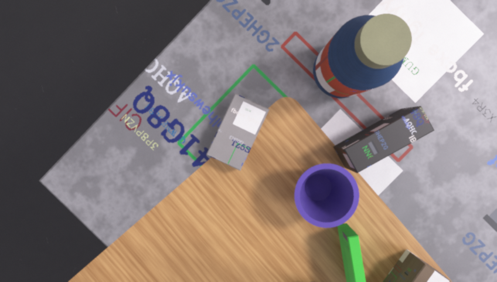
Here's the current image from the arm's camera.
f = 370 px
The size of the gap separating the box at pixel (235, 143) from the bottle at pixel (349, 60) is 4.9 centimeters.
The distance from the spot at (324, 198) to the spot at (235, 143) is 9.5 centimeters.
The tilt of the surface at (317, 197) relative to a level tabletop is 1°.
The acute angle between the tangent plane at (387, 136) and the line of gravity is 90°.
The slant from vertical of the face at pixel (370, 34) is 90°.
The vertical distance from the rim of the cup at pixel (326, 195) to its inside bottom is 4.2 centimeters.
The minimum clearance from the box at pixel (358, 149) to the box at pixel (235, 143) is 6.6 centimeters.
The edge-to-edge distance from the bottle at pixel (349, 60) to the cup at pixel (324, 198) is 5.6 centimeters.
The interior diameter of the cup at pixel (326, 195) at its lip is 4.2 centimeters.
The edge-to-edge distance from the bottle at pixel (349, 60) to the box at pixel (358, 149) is 3.1 centimeters.
